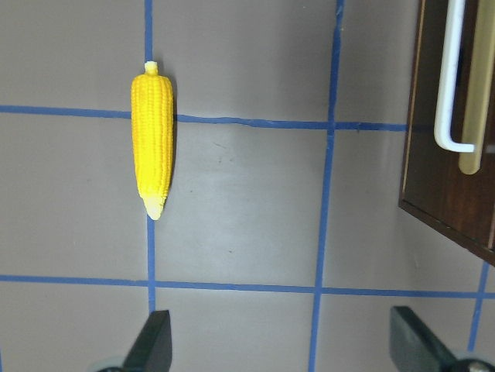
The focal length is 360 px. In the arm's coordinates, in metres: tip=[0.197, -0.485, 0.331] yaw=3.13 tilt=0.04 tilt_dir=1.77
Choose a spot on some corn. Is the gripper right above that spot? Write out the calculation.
Corn: at (151, 96)
Going straight down, the gripper lands at: (258, 190)
Error right in the image ≈ -0.124 m
Error up in the image ≈ 0.126 m
Image right, in the arm's axes = (cos(yaw), sin(yaw)) = (cos(3.13), sin(3.13)) = (-1.000, 0.012)
Image up, in the arm's axes = (-sin(yaw), cos(yaw)) = (-0.012, -1.000)
Move = error right × image right + error up × image up = -0.124 × (-1.000, 0.012) + 0.126 × (-0.012, -1.000) = (0.122, -0.127) m
Goal = tip + move = (0.197, -0.485) + (0.122, -0.127) = (0.319, -0.612) m
Length of the move = √(0.122² + (-0.127)²) = 0.176 m
Lined up (within 0.02 m)? 0.176 ≥ 0.02, so no
